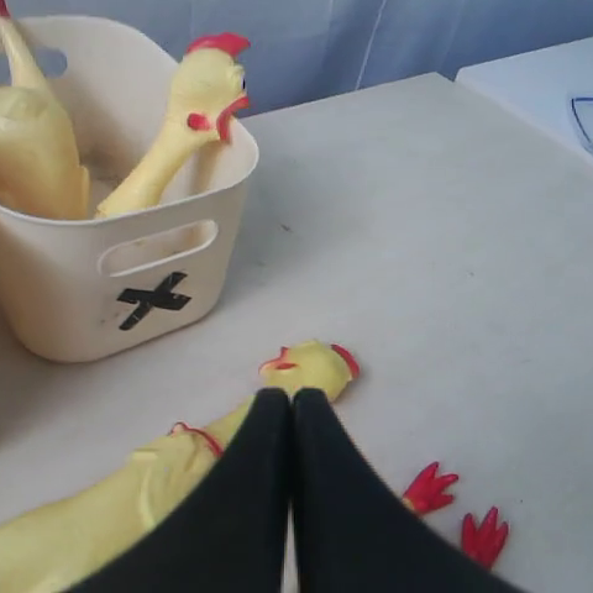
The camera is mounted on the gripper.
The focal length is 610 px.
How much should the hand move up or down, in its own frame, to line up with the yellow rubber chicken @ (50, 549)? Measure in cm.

Down 12.8 cm

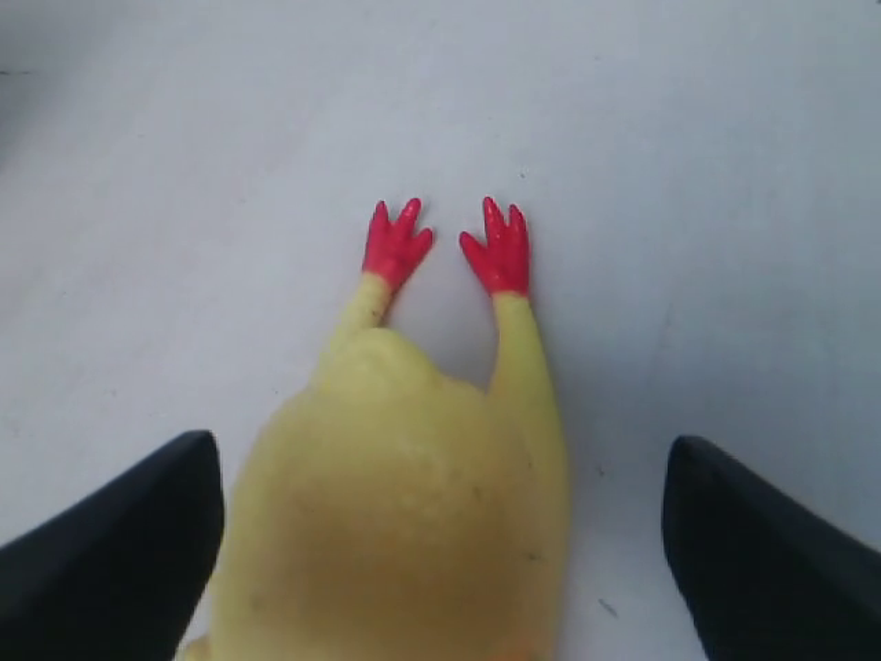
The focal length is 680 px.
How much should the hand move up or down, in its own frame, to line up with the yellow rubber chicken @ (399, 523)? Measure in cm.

Down 1.9 cm

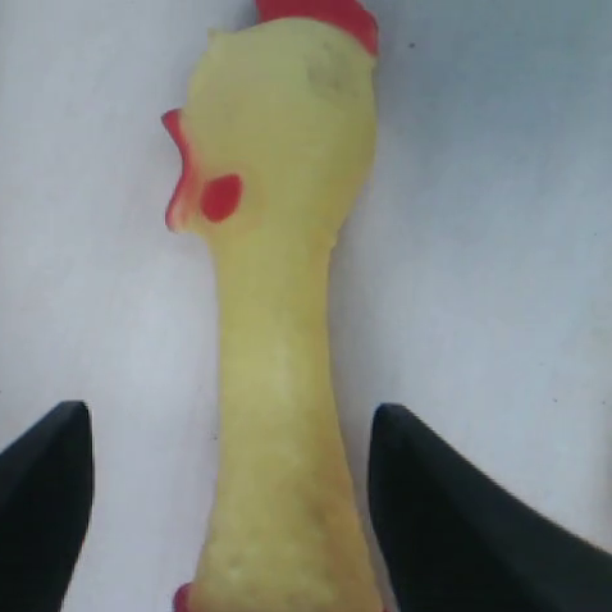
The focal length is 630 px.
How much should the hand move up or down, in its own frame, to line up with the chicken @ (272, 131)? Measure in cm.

Up 5.3 cm

